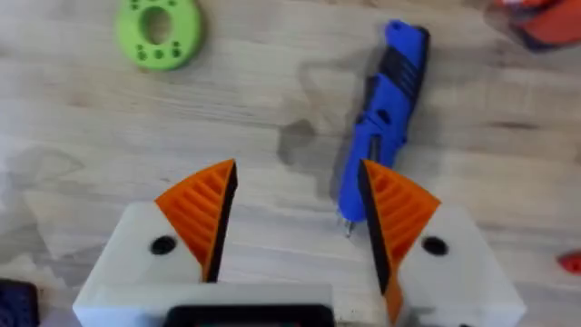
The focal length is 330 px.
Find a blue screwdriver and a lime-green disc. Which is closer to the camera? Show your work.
Blue screwdriver: at (386, 108), depth ≈ 31.8 cm
Lime-green disc: at (160, 33), depth ≈ 36.1 cm
Depths: 31.8 < 36.1
Closer: blue screwdriver
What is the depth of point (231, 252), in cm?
40.9
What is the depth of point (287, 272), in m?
0.407
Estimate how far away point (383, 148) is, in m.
0.323
